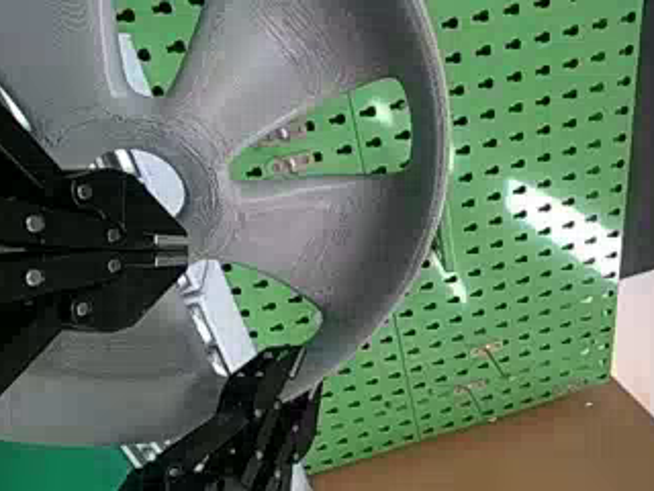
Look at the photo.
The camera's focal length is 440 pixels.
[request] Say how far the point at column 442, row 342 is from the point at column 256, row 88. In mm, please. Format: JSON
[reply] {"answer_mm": 815}
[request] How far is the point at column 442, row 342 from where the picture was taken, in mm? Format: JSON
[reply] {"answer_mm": 908}
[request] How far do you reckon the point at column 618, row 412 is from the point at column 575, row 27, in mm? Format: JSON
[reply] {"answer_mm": 845}
